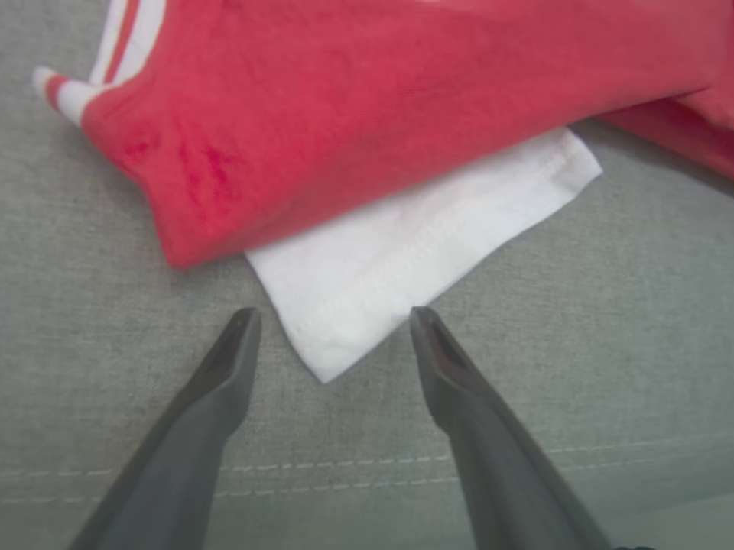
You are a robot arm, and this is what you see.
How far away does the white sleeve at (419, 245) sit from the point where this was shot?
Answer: 11.4 centimeters
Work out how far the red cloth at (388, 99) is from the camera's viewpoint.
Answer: 9.7 centimeters
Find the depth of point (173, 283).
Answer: 9.4 centimeters
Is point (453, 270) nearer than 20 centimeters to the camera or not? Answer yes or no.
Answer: yes
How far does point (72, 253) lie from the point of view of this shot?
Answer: 8.5 centimeters
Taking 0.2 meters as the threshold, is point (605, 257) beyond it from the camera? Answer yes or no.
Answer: no
